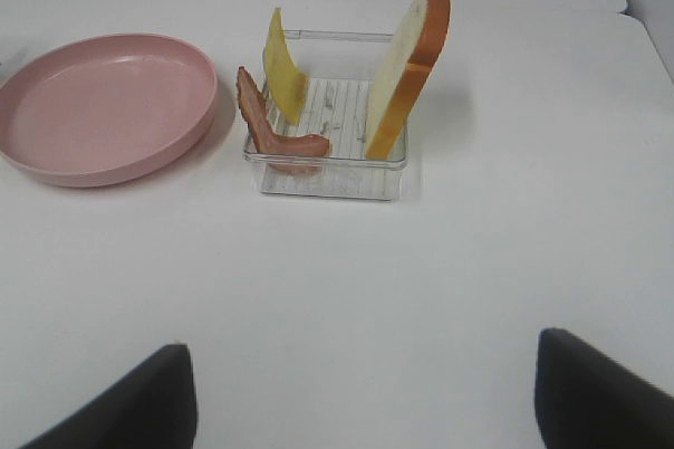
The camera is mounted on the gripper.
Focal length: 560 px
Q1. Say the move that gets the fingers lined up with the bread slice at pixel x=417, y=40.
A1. right 5.3 centimetres, then up 5.4 centimetres

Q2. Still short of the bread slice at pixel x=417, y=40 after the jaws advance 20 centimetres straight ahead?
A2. yes

